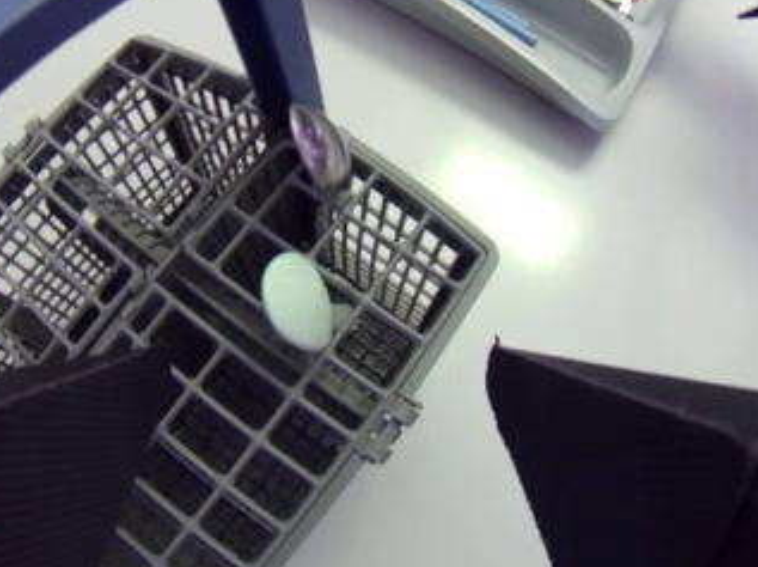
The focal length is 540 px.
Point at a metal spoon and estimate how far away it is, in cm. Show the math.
Location: (312, 135)
Opposite edges: (309, 106), (337, 190)
Size in the image = √((337 − 309)² + (190 − 106)²) = 89 px
Physical size ≈ 2.2 cm
Depth = focal length × physical size ÷ size in the image = 540 × 2.2 ÷ 89 = 13.3 cm
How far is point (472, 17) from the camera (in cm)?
28.2
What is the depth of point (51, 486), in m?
0.062
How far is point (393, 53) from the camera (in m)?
0.329
